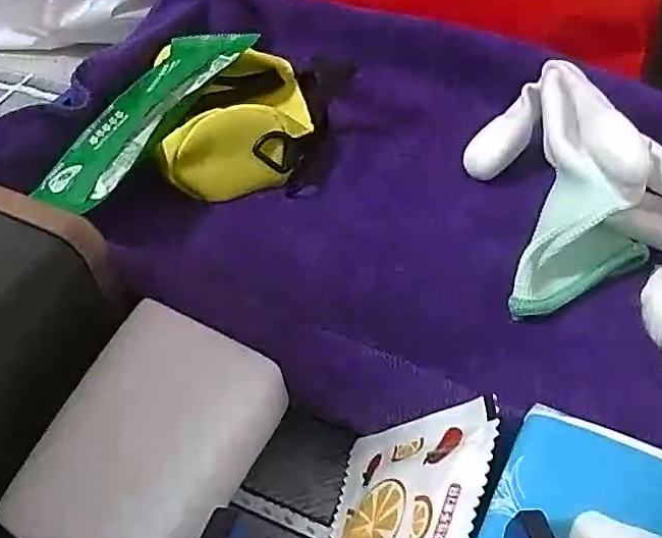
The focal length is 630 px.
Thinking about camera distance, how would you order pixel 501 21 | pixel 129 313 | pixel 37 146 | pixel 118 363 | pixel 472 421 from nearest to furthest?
pixel 472 421, pixel 118 363, pixel 129 313, pixel 37 146, pixel 501 21

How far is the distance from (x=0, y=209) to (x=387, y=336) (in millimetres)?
138

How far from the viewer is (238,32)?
34.1cm

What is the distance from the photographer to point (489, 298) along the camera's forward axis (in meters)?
0.227

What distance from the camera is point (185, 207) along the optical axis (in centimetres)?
26.3

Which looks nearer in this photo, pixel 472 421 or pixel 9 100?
pixel 472 421

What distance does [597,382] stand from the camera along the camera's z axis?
200 mm

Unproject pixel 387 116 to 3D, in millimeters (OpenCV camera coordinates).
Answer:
(27, -76, 306)

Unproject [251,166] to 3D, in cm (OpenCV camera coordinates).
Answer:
(-3.4, -4.4, 26.2)

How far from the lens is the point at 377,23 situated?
0.321 m

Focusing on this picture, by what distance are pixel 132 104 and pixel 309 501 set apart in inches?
7.60

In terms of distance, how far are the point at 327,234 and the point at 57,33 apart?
0.241m

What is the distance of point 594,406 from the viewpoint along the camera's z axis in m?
0.194

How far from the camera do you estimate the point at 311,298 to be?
22.9cm

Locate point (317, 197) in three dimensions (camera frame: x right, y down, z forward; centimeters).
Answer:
(-0.6, -3.1, 26.6)

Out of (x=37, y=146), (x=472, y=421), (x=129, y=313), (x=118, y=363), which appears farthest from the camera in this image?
(x=37, y=146)

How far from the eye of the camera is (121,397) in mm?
164

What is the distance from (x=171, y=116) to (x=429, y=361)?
149mm

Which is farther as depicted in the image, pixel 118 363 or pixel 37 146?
pixel 37 146

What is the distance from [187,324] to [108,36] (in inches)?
10.30

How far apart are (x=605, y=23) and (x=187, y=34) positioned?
218 millimetres

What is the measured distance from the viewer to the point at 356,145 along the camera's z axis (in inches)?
11.45

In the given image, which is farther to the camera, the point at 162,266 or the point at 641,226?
the point at 641,226
